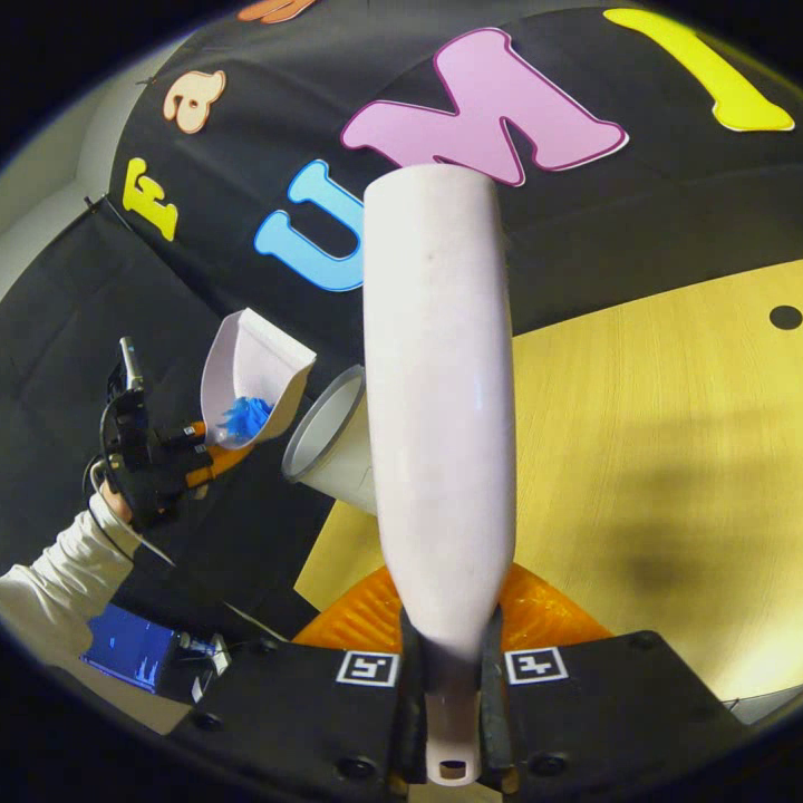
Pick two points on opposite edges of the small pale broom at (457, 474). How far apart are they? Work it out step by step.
Real size ≈ 3.8 cm
Endpoints: (373, 477), (515, 472)
Apparent size = √((515 − 373)² + (477 − 472)²) = 142 px
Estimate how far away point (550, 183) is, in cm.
42.2
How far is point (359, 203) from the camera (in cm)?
55.2
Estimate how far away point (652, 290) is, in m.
0.528
